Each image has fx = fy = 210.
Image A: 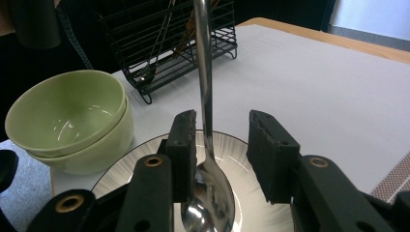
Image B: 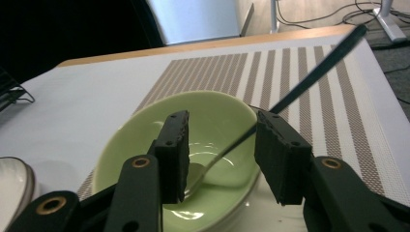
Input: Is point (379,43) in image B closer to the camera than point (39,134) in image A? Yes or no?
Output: no
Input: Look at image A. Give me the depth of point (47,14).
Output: 15.4 cm
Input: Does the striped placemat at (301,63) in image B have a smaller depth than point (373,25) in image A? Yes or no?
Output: yes
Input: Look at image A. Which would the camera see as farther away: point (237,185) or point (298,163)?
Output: point (237,185)
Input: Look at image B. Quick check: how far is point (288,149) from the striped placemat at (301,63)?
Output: 27.0 cm
